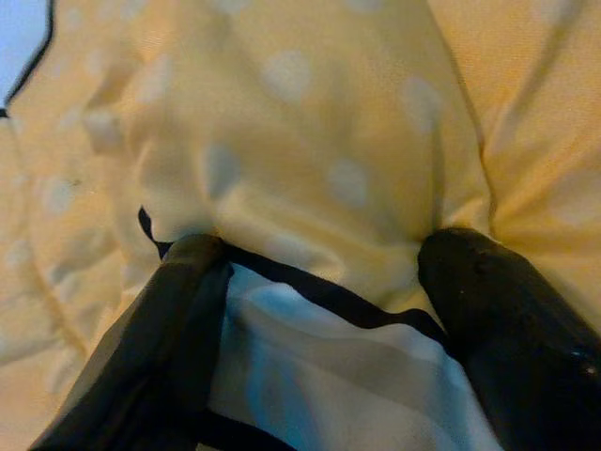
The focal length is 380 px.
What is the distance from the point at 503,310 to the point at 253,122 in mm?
62

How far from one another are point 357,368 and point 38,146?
13.0 centimetres

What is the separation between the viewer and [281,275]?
3.58 inches

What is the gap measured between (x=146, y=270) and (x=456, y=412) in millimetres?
86

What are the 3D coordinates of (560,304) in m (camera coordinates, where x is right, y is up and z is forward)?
(0.044, -0.014, 0.064)

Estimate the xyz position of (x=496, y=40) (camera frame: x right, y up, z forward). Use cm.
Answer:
(4.5, 4.2, 8.8)

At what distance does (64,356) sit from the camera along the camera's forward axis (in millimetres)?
118

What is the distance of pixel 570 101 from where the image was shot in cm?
8.3

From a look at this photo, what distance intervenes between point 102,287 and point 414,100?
104 millimetres

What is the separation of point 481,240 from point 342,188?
33 mm

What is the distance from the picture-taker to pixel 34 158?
13.3cm

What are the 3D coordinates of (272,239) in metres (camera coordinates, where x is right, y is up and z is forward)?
(-0.007, -0.004, 0.090)

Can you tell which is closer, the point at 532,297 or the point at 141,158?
the point at 532,297

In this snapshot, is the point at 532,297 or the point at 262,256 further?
the point at 262,256

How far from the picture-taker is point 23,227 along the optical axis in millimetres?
131

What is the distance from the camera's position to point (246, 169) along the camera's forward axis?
87 mm

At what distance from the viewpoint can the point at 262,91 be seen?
8.5 centimetres

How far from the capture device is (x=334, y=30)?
85 mm

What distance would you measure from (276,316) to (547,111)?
7.7 centimetres

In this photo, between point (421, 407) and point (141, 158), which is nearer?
point (421, 407)

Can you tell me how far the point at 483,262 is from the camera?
0.078 meters
